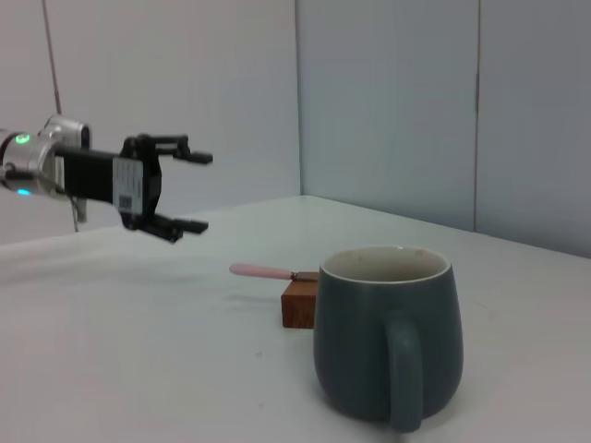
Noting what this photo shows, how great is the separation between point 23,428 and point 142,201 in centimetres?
22.7

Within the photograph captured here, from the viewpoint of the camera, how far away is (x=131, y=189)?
1.693ft

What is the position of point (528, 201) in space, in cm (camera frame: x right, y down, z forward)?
(27.1, -2.5, 67.3)

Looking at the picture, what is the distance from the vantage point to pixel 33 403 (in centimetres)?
37.1

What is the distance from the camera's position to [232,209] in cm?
96.4

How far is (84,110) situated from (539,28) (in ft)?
1.99

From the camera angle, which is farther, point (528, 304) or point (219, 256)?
point (219, 256)

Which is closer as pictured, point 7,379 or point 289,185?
point 7,379

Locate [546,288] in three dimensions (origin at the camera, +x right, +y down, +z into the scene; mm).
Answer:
(231, 62, 533)

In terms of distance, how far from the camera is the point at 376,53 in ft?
2.75

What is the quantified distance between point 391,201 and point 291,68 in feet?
1.03

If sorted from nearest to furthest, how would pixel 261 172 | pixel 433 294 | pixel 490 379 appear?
pixel 433 294 → pixel 490 379 → pixel 261 172

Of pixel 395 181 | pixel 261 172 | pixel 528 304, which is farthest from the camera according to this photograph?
pixel 261 172

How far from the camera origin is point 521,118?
66.0 cm

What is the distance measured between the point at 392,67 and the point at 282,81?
0.24 meters

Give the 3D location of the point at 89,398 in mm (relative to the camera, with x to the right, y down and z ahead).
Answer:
(-141, 117, 375)

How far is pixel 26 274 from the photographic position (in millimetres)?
650

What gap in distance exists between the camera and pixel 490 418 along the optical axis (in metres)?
0.33

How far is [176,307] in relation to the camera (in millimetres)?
527

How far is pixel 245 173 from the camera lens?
3.235ft

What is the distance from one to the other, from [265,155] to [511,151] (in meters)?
0.45
